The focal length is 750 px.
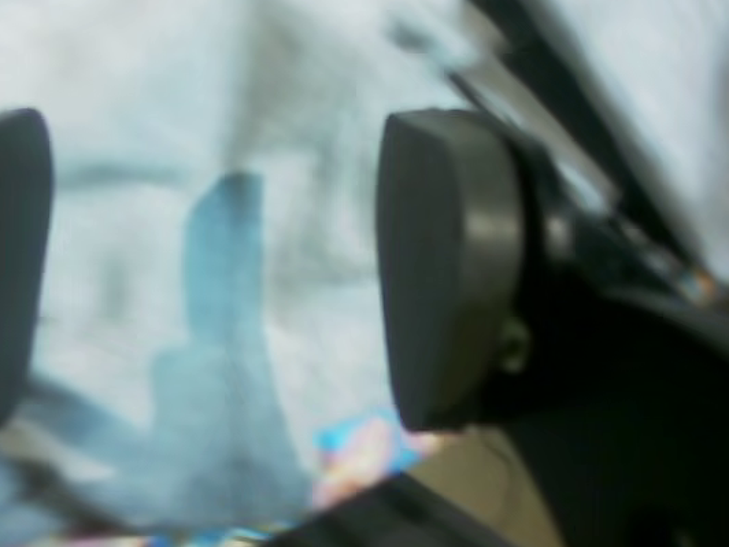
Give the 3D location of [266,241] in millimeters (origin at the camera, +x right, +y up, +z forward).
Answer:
(-28, 9, 206)

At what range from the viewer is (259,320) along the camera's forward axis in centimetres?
20.9

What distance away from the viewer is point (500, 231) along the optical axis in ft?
0.279

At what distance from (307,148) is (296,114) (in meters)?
0.010

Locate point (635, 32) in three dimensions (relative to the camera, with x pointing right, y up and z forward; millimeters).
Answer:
(86, 78, 251)

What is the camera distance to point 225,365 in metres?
0.205

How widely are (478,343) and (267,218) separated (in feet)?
0.409

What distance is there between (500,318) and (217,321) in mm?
128

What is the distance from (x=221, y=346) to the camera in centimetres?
20.4

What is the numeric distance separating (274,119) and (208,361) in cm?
6.9

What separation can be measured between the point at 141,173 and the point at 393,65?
0.265ft

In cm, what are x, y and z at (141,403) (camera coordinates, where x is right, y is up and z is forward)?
(-5.9, -3.4, 19.4)

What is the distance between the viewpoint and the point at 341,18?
0.678 feet

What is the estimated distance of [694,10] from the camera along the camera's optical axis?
26.7 centimetres

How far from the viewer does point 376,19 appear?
21.2cm

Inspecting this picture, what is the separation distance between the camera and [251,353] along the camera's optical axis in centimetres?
20.9

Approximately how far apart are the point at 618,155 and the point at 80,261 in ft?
0.588

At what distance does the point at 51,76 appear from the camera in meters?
0.169
